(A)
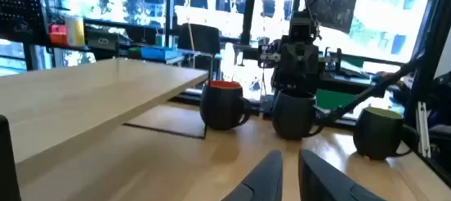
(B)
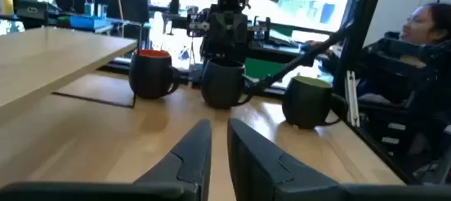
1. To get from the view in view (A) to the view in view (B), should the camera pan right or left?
Right
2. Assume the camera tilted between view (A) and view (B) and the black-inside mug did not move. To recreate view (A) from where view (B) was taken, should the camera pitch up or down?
Up
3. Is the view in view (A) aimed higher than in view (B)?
Yes
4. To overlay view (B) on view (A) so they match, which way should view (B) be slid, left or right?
Right
